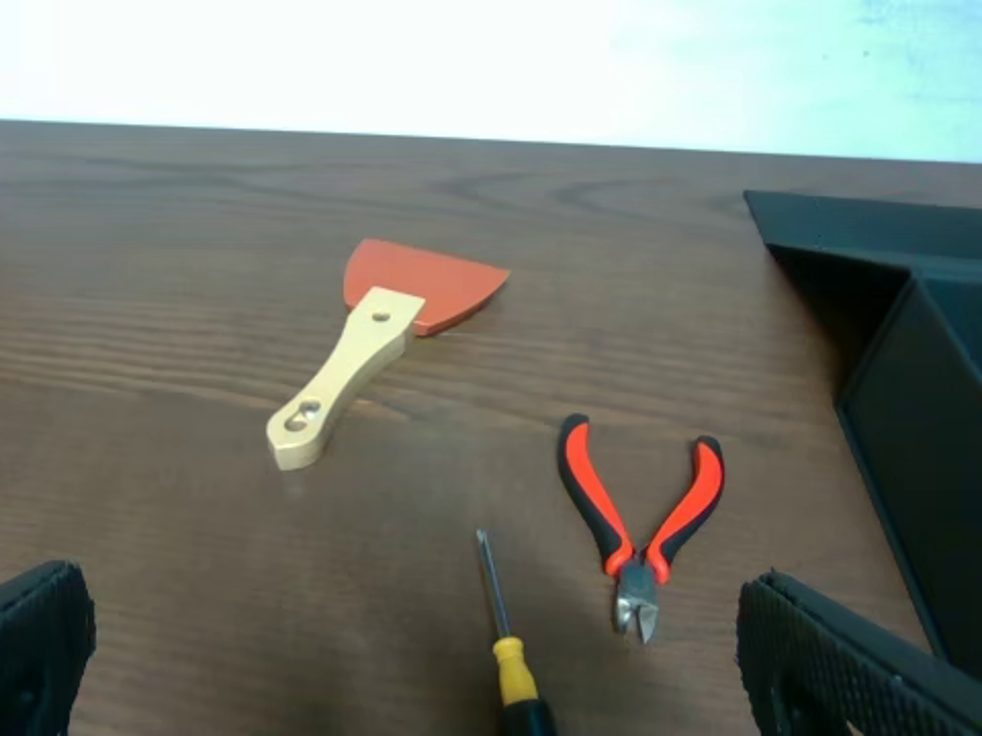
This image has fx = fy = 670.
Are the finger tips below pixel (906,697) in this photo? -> nope
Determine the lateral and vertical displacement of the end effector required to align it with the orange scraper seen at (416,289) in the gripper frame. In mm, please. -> left by 1 mm / down by 56 mm
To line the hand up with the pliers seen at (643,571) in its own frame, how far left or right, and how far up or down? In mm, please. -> right by 87 mm / down by 108 mm
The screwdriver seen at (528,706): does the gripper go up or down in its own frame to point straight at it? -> down
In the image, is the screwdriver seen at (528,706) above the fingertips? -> nope
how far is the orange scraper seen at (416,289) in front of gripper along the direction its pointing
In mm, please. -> about 297 mm
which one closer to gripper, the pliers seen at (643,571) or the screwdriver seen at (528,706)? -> the screwdriver
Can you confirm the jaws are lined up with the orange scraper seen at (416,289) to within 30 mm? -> nope
